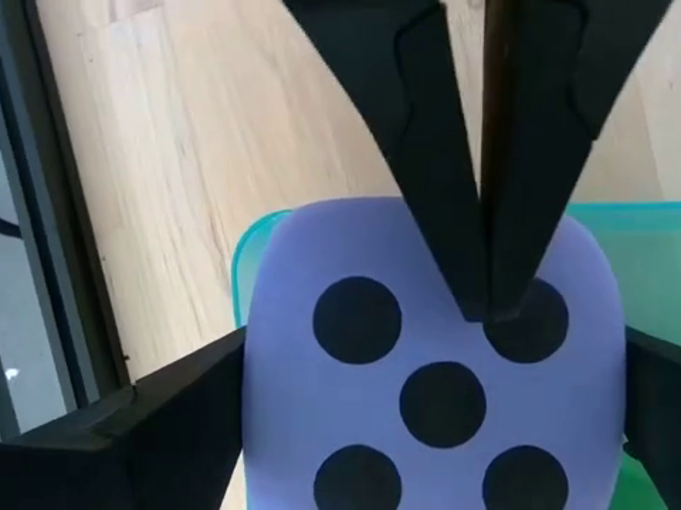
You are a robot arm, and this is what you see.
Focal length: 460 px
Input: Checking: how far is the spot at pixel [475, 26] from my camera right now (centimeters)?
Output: It's about 17.9 centimeters away.
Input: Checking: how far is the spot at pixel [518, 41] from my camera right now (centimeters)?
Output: It's about 5.0 centimeters away.
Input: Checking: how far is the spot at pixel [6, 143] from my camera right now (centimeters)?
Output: It's about 21.6 centimeters away.
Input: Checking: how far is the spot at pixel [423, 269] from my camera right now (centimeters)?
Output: It's about 8.1 centimeters away.
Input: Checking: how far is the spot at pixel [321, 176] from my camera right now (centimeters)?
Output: It's about 19.1 centimeters away.
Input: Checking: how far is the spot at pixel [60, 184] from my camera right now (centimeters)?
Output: It's about 21.9 centimeters away.
